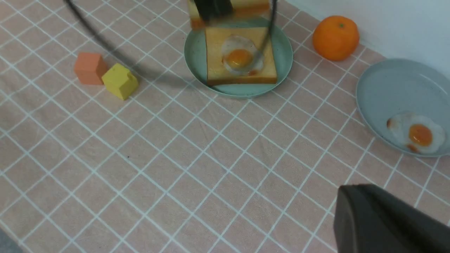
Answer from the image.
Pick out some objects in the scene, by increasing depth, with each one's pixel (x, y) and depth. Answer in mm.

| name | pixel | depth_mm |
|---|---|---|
| yellow block | [119, 80] | 483 |
| orange block | [89, 68] | 488 |
| fried egg | [418, 133] | 503 |
| fried egg | [239, 53] | 528 |
| orange fruit | [336, 38] | 532 |
| gray plate | [389, 88] | 548 |
| green plate | [195, 47] | 564 |

